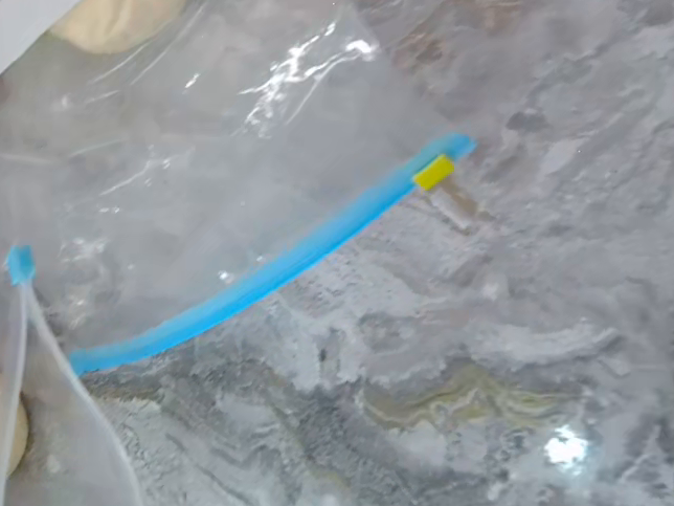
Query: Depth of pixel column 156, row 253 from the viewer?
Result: 370 millimetres
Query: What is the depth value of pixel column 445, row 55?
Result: 299 millimetres
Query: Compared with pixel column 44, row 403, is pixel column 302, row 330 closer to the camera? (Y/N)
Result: Y
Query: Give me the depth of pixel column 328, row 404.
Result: 320 millimetres
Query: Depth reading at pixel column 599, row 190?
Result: 271 millimetres
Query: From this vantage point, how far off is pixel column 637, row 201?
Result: 265 millimetres
